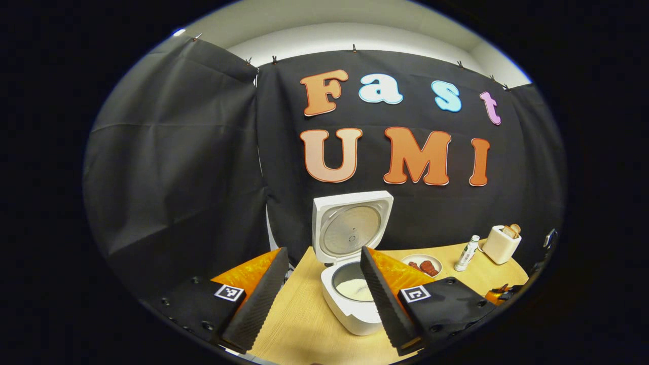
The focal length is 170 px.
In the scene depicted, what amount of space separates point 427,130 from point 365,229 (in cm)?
58.9

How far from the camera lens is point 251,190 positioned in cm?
80.9

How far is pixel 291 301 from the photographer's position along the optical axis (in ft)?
1.343

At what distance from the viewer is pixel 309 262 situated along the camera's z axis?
2.165ft

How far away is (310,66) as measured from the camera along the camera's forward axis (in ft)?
2.346

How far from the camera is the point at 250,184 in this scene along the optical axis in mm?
808

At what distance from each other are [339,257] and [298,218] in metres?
0.487

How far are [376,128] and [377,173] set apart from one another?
0.245 metres

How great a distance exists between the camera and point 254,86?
78.4 cm

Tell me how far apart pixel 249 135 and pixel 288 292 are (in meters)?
0.876

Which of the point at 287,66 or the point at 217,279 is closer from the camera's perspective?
the point at 217,279

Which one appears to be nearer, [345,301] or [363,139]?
[345,301]

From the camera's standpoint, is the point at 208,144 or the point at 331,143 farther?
the point at 331,143

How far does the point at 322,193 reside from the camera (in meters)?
0.837

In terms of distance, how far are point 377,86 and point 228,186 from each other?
904mm

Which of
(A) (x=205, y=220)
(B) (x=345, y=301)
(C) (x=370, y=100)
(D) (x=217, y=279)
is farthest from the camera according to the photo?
(C) (x=370, y=100)

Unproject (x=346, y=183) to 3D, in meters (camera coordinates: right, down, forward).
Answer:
(0.107, 0.000, 0.790)

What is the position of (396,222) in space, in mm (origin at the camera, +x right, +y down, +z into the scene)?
(355, 220, 729)

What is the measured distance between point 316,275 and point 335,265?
17.7 cm

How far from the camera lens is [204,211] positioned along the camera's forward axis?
0.497m

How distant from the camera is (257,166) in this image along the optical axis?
2.861 ft

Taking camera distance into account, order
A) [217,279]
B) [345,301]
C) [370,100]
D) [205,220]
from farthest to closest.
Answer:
[370,100] > [205,220] > [345,301] > [217,279]

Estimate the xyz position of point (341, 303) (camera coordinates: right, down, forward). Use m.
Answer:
(0.043, 0.344, 0.298)
